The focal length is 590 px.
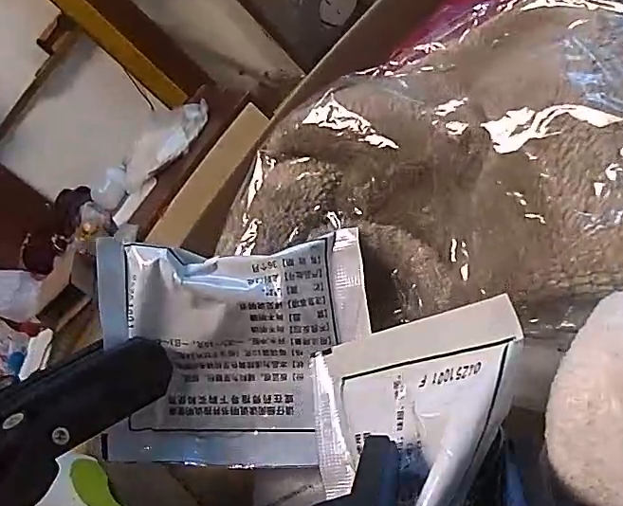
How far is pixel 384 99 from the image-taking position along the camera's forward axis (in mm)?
159

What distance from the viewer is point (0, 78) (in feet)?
5.627

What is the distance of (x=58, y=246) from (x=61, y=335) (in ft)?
1.017

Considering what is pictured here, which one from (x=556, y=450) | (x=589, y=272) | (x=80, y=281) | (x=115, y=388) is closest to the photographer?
(x=556, y=450)

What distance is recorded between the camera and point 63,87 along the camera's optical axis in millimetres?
1805

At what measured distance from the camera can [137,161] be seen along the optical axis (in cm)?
185.5

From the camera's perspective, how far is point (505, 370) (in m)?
0.105

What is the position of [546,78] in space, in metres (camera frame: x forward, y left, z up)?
(0.128, -0.055, 0.043)

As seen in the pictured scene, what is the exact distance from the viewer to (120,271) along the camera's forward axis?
170mm

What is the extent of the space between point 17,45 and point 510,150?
6.612 ft

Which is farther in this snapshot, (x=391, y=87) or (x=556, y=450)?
(x=391, y=87)

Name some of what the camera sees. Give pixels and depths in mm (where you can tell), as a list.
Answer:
- crumpled white printed sachet (236, 352): 160 mm
- clear plastic bag (454, 163)

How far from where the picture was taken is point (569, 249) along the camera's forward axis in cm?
12.0

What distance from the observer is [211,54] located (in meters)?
2.017

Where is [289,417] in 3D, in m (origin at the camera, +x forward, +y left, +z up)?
(0.149, 0.007, -0.043)

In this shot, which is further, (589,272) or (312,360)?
(312,360)

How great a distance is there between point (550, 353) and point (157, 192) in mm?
1688

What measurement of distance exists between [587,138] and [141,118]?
6.668 feet
